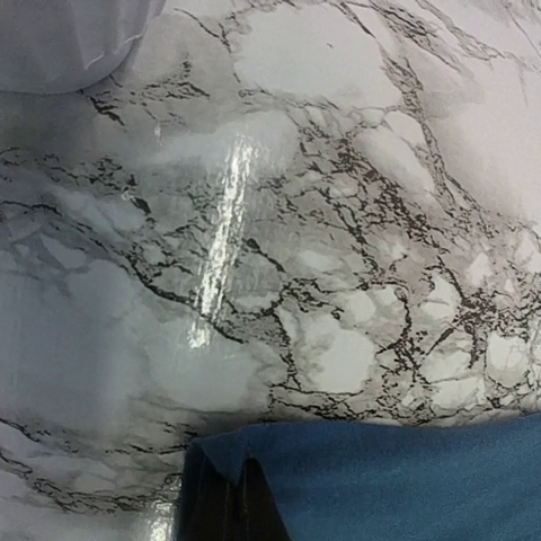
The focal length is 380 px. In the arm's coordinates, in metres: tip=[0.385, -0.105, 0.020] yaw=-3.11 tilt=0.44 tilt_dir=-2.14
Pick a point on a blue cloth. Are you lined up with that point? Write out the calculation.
Blue cloth: at (508, 479)
Where the gripper would land: (225, 451)
Offset right in the image: about 0.135 m
Offset up in the image: about -0.050 m
Image right, in the arm's axes = (cos(yaw), sin(yaw)) = (cos(-3.11), sin(-3.11)) = (-1.000, -0.032)
Image up, in the arm's axes = (-sin(yaw), cos(yaw)) = (0.032, -1.000)
Move = offset right * image right + offset up * image up = 0.135 * (-1.000, -0.032) + (-0.050) * (0.032, -1.000) = (-0.137, 0.046) m
New position = tip + move = (0.385, -0.105) + (-0.137, 0.046) = (0.248, -0.059) m
Distance to move = sqrt((-0.137)^2 + 0.046^2) = 0.145 m
Lined up (within 0.02 m)? 0.145 >= 0.02, so no
